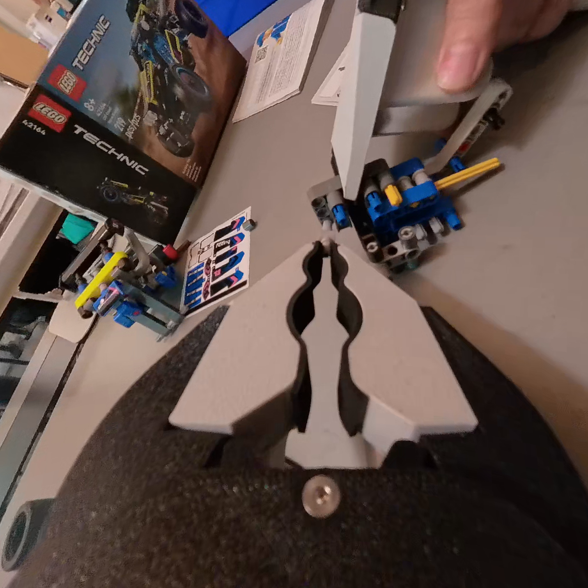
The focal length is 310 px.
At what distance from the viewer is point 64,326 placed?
45.5cm

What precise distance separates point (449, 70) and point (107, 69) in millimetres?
293

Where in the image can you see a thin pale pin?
[326, 234]

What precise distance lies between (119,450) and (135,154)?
301 mm

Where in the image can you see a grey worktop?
(557, 311)

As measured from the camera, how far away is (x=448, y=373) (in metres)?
0.073

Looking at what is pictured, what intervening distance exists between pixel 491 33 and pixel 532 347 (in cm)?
11.7

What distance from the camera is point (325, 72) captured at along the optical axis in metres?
0.270

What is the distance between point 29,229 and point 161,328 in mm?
172

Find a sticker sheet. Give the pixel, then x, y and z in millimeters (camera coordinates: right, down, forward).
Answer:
(217, 262), at (-62, -27, 271)

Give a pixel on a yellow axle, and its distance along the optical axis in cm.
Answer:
[466,171], 13.4 cm

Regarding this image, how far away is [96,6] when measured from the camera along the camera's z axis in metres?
0.272

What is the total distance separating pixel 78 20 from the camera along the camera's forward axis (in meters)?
0.263

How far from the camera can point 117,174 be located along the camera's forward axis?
0.289 meters

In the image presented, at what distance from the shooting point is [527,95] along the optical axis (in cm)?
14.0

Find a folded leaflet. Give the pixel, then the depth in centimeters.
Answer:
(286, 55), 31.7 centimeters

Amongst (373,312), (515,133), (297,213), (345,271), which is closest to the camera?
(373,312)

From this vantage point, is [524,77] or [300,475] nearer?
[300,475]

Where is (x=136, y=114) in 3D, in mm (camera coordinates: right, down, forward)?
(-141, -164, 295)

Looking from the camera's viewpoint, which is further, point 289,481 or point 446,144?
point 446,144

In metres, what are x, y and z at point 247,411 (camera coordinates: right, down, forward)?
(-0.009, 0.025, 0.069)

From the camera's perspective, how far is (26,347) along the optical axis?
2.274m
